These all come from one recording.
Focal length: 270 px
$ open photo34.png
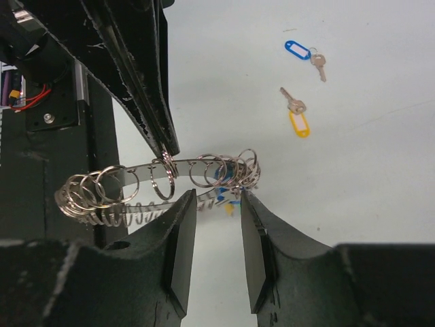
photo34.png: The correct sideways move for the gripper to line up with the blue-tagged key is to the right.
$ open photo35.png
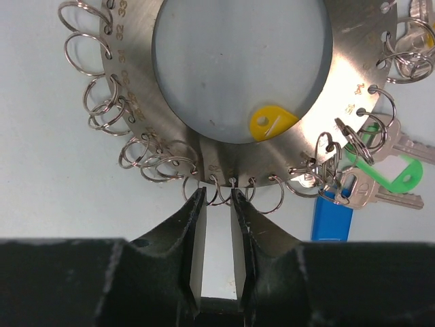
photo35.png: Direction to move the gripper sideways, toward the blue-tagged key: right.
